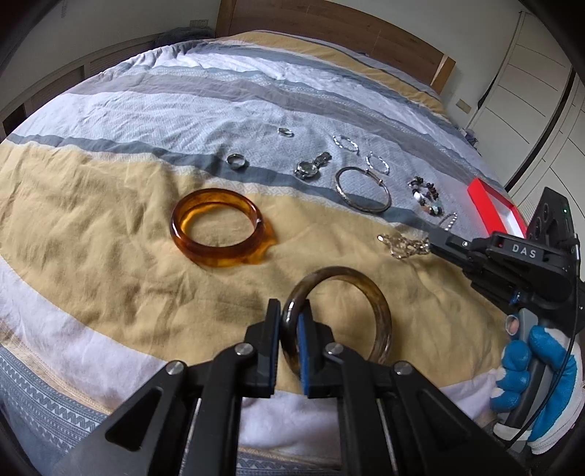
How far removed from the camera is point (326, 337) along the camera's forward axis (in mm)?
91

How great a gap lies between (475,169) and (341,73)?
678mm

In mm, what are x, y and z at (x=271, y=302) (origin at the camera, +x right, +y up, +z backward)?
(-10, -29, -113)

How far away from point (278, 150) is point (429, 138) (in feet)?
1.714

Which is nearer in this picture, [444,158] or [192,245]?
[192,245]

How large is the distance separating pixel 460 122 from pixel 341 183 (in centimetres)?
223.1

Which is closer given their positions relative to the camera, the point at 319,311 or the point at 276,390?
the point at 276,390

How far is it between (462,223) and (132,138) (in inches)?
19.08

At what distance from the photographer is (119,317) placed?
4.44 inches

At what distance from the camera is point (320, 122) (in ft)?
1.039

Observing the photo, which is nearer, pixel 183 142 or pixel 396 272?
pixel 396 272

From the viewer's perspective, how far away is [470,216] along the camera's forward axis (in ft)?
0.969

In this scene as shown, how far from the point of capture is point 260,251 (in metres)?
0.164

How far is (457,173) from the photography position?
40.2 cm

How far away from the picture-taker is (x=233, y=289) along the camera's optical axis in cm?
14.0

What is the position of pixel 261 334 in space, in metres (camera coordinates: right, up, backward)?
(-0.012, -0.038, -0.092)

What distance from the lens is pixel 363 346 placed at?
13.8cm

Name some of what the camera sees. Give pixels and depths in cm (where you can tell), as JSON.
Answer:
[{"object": "amber bangle", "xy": [219, 232]}, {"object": "red box", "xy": [493, 208]}, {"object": "wooden headboard", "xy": [329, 29]}, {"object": "silver bangle", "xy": [361, 190]}, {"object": "dark smoky bangle", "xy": [369, 289]}, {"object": "striped bedspread", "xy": [109, 204], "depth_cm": 15.2}]
